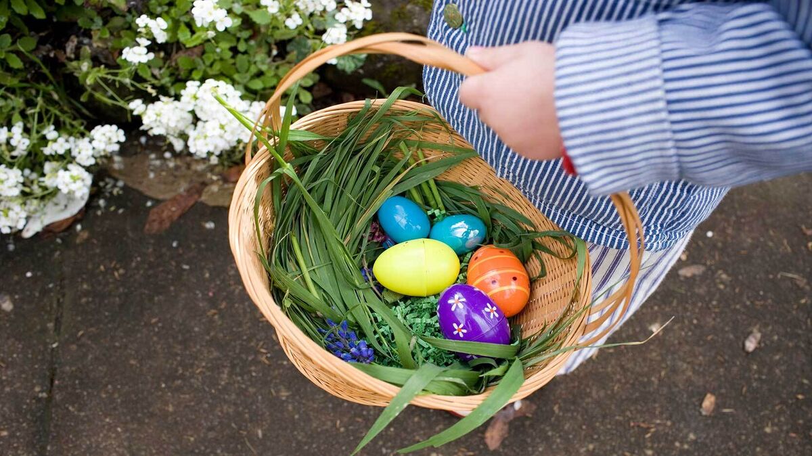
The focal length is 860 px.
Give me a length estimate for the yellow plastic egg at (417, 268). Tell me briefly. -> I'd guess 2.4 in.
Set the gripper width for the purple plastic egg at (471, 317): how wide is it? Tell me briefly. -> It measures about 1.8 in.
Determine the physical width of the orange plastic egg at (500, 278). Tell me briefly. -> roughly 1.3 in
